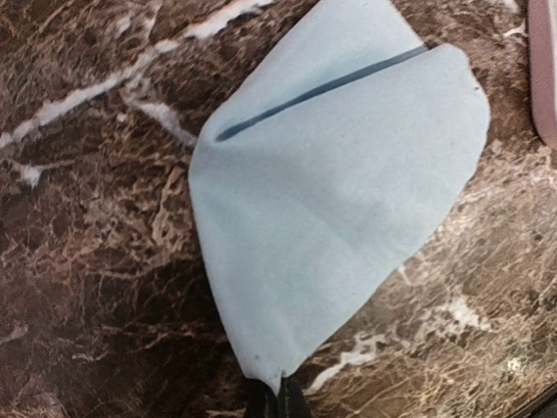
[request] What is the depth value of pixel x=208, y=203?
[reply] 8.7 centimeters.
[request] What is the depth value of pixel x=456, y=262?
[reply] 10.3 centimeters.
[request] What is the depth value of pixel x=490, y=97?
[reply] 9.7 centimeters.
